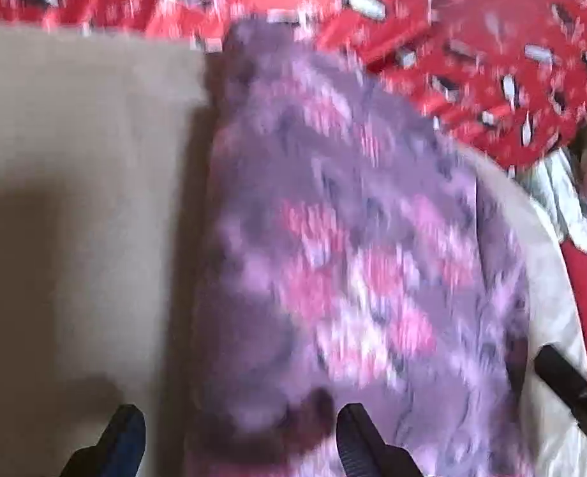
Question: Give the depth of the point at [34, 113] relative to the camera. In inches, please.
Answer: 6.0 inches.

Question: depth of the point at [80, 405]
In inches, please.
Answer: 4.2 inches.

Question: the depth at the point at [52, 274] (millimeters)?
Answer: 124 millimeters.

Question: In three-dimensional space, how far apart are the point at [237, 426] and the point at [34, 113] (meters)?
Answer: 0.167 meters.

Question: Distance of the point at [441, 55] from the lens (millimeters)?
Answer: 343 millimeters.

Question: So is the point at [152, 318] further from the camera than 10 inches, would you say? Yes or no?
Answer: No.

